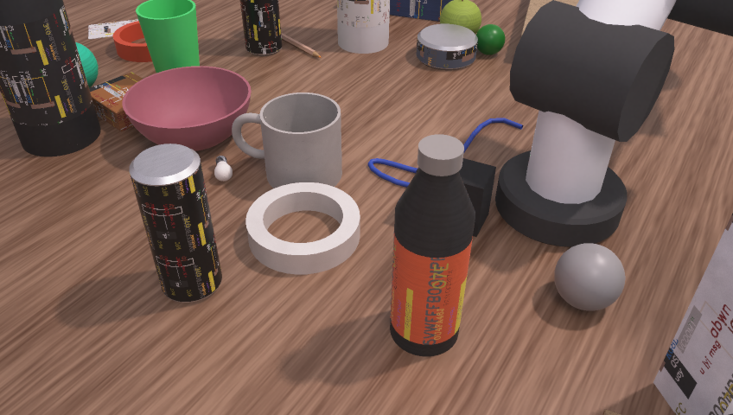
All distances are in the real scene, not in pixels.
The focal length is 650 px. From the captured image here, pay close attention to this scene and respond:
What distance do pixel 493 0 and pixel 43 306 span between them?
0.86 m

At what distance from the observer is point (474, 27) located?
0.94m

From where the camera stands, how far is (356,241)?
1.999 ft

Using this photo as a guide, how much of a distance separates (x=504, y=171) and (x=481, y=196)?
7.1 cm

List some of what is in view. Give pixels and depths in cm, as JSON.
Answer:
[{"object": "ball", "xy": [490, 39], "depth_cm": 90.7}, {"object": "pencil", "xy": [300, 46], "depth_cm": 94.0}, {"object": "can", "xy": [177, 220], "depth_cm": 49.8}, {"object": "mug", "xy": [296, 149], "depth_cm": 63.8}]

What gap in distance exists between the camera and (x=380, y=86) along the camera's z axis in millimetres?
863

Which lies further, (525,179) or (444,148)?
(525,179)

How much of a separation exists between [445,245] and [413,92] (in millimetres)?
447

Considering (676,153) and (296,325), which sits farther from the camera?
(676,153)

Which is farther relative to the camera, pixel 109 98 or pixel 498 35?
pixel 498 35

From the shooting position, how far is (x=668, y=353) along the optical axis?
18.59 inches

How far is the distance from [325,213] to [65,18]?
1.123 feet

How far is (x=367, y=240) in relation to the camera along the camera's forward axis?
2.041 ft

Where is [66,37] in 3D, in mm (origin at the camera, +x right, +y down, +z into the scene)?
(-316, -179, 679)

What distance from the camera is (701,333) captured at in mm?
434

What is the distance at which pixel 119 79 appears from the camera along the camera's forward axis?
0.82 meters

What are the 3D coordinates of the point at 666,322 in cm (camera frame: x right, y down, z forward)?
(25.3, 9.7, 54.4)

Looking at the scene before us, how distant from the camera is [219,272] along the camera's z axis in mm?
567
